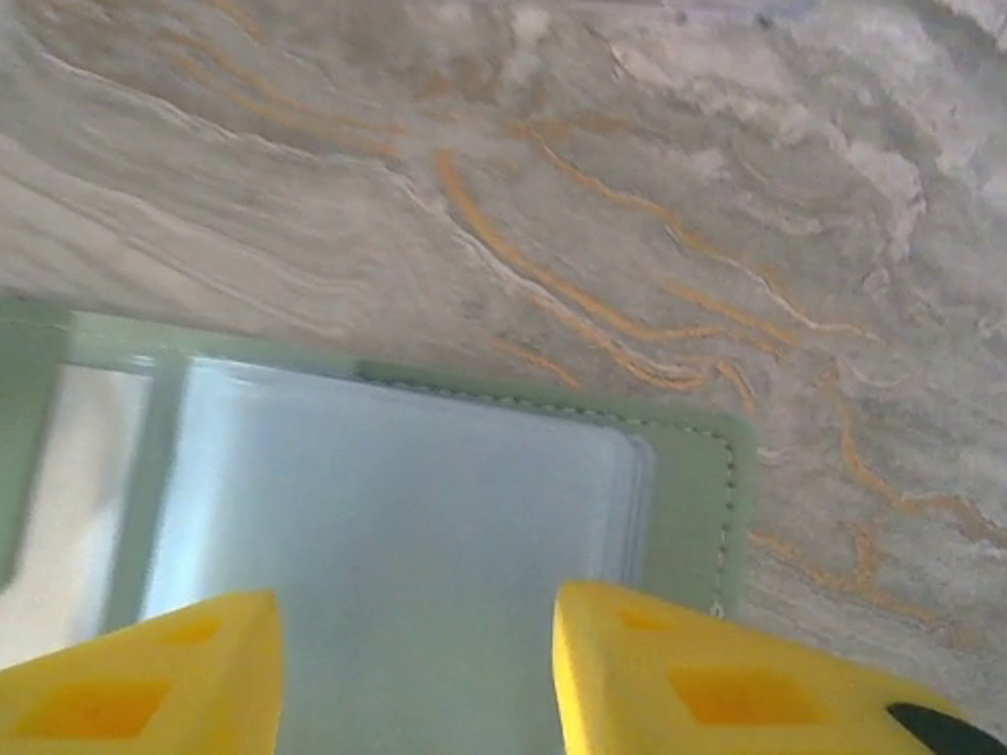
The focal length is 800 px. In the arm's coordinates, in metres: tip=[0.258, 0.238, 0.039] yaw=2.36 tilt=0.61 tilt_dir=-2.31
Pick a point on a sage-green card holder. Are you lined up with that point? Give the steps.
Sage-green card holder: at (27, 479)
Going straight down, the gripper lands at: (423, 592)
Offset right in the picture ≈ -0.059 m
Offset up in the picture ≈ 0.017 m
Picture right, in the arm's axes = (cos(yaw), sin(yaw)) = (cos(2.36), sin(2.36)) = (-0.710, 0.704)
Picture up, in the arm's axes = (-sin(yaw), cos(yaw)) = (-0.704, -0.710)
Move = offset right * picture right + offset up * picture up = -0.059 * (-0.710, 0.704) + 0.017 * (-0.704, -0.710) = (0.030, -0.054) m
Target = tip + move = (0.258, 0.238) + (0.030, -0.054) = (0.288, 0.184) m
Length of the move = sqrt(0.030^2 + (-0.054)^2) = 0.062 m
Lined up (within 0.02 m)? 0.062 >= 0.02, so no
